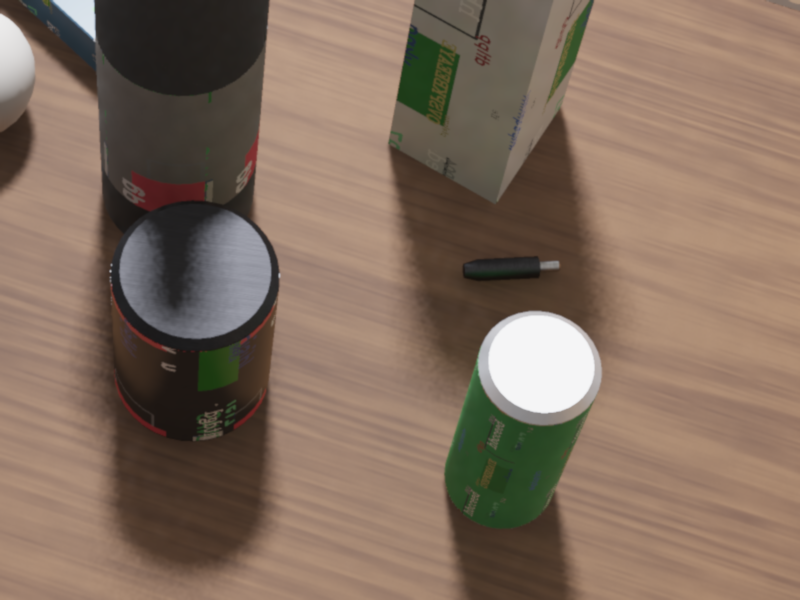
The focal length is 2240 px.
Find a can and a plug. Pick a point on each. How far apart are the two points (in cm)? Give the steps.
Can: at (193, 319), depth ≈ 96.9 cm
Plug: at (508, 268), depth ≈ 110.8 cm
Offset across the image ≈ 14.5 cm
Depth offset = 110.8 - 96.9 = 13.9 cm
Total distance = sqrt(offset across the image^2 + depth offset^2) = sqrt(14.5^2 + 13.9^2) = 20.1 cm
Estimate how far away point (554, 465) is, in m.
0.993
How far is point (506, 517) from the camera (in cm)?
104.0
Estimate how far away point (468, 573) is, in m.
1.047
